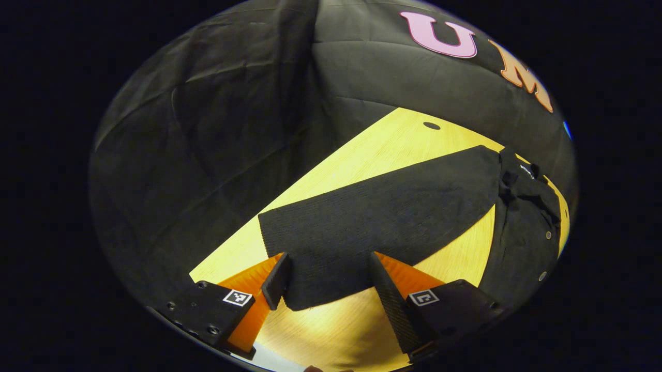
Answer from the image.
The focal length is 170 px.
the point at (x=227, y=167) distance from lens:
411 mm.
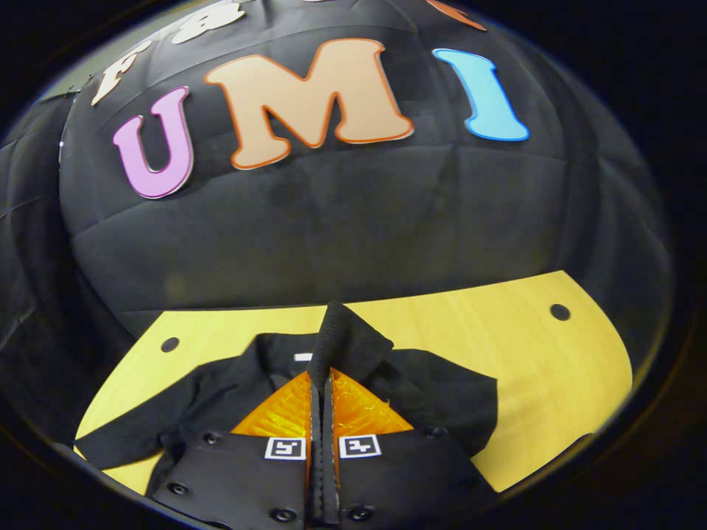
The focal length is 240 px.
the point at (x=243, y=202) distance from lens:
453 mm.
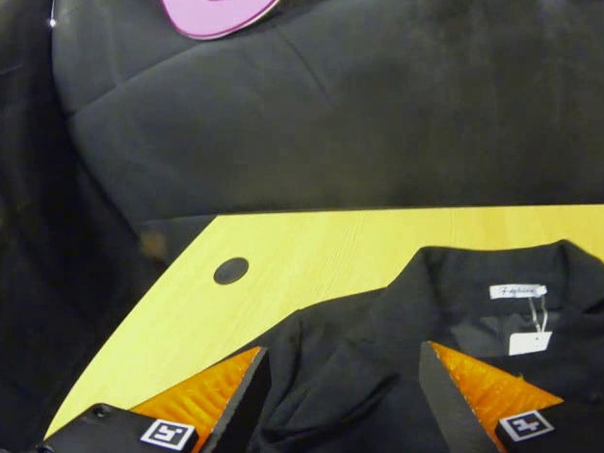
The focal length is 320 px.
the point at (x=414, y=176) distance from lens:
437 mm.
